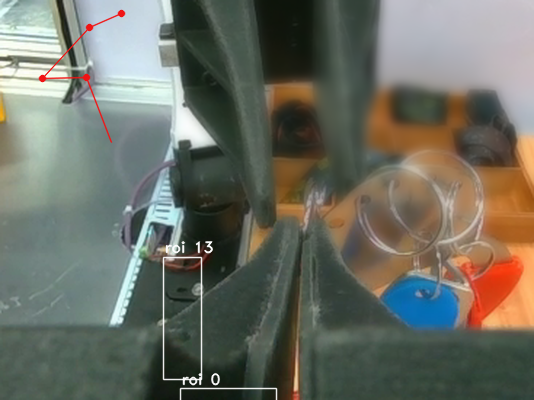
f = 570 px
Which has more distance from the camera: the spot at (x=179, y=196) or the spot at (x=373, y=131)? The spot at (x=373, y=131).
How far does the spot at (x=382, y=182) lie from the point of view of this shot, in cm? 14.9 cm.
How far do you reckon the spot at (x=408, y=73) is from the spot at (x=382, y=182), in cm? 76.0 cm.
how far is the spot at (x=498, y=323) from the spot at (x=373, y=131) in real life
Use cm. 31.0 cm.
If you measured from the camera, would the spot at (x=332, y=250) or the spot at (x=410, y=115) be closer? The spot at (x=332, y=250).
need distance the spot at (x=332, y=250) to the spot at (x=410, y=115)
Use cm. 70.2 cm.
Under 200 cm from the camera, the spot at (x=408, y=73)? Yes.
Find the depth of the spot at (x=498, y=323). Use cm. 60.8 cm.
